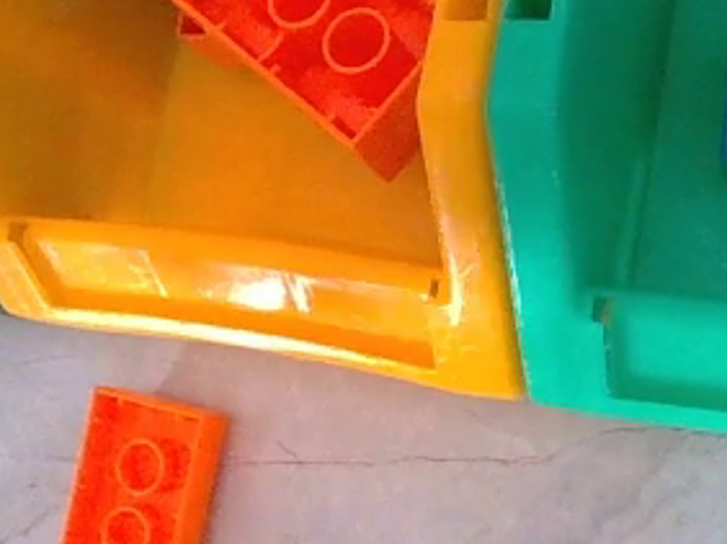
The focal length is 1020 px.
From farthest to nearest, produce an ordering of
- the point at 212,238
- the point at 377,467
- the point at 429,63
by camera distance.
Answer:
the point at 377,467 > the point at 212,238 > the point at 429,63

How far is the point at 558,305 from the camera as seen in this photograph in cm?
16.1

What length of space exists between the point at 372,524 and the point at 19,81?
12.0cm

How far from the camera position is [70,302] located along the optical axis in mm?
220

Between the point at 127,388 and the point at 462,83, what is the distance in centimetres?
14.6

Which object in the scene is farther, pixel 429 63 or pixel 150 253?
pixel 150 253

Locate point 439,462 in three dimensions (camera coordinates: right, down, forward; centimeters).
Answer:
(1.7, 4.2, 22.1)

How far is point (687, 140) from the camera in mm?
203

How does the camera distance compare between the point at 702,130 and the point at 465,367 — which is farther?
the point at 702,130

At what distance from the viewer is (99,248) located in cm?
20.7

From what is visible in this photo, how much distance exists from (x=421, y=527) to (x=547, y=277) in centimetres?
8.6

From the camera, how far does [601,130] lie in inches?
6.42

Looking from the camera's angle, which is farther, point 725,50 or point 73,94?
point 73,94

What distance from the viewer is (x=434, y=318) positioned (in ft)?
0.577

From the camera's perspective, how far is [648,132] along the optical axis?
0.197 meters

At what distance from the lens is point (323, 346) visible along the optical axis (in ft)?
0.638

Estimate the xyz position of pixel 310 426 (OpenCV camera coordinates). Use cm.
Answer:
(-1.2, 3.6, 23.5)

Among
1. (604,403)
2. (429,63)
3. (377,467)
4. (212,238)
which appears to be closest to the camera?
(429,63)

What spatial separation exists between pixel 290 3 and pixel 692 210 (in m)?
0.089

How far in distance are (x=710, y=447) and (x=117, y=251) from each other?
125mm

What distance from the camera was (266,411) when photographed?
0.241 metres

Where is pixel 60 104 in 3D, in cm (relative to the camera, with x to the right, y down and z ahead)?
(-6.4, -3.6, 22.6)

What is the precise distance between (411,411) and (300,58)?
0.081 meters
